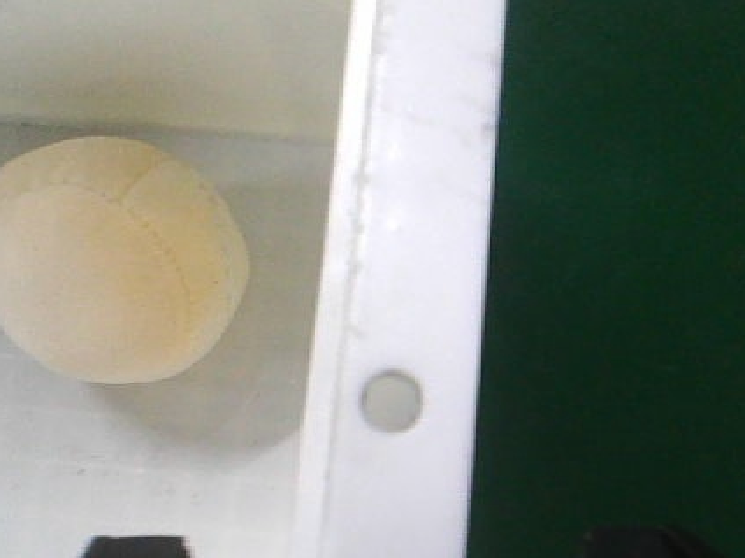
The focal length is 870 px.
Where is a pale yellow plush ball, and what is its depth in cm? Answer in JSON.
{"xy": [108, 255], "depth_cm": 24.3}
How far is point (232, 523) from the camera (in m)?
0.31
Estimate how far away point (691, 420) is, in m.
0.32
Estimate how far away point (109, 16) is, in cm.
25.7
